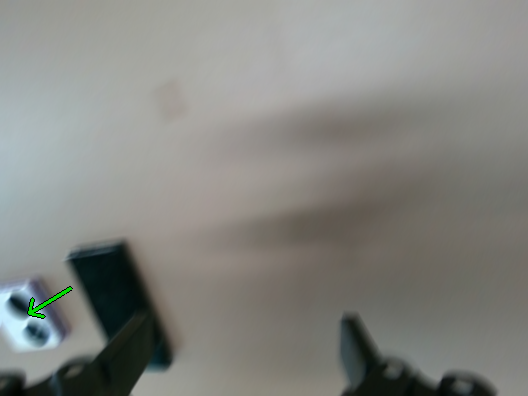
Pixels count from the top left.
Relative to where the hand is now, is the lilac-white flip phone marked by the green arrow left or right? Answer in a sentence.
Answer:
The lilac-white flip phone marked by the green arrow is positioned to the gripper's left.
